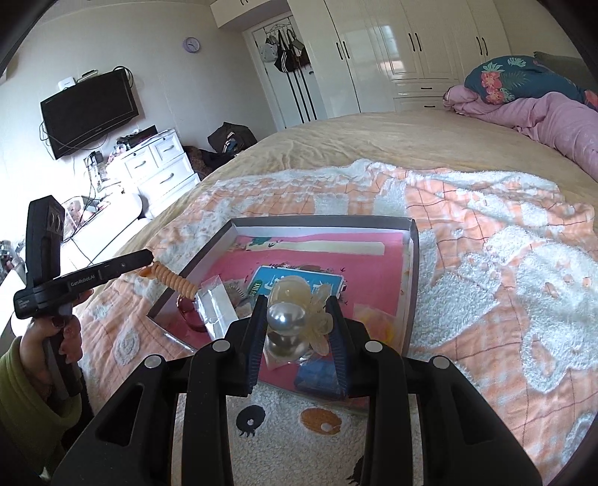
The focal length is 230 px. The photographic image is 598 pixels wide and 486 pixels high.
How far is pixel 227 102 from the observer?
2.237m

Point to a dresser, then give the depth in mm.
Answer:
[161,165], 1341 mm

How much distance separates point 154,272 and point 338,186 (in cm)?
38.3

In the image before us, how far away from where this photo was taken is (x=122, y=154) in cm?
105.6

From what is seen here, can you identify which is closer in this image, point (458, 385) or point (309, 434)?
point (458, 385)

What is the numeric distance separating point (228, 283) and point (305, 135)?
1.039m

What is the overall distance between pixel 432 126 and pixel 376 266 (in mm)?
900

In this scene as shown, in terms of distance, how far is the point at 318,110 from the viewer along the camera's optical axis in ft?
9.376

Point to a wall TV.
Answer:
(88,112)

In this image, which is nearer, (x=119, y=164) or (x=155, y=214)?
(x=119, y=164)

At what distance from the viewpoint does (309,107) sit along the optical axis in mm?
2882

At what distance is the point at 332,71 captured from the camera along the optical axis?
1957mm

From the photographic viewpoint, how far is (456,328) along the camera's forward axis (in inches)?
6.54

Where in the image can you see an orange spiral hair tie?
[170,279]

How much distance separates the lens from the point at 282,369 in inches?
7.67

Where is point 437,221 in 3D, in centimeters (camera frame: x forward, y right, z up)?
(28.5, 20.3, 3.5)

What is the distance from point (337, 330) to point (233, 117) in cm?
288.5

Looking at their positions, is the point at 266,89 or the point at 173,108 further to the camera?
the point at 266,89

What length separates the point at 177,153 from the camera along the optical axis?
1.453 m

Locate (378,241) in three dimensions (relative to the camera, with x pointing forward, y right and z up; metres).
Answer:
(0.295, 0.110, 0.007)
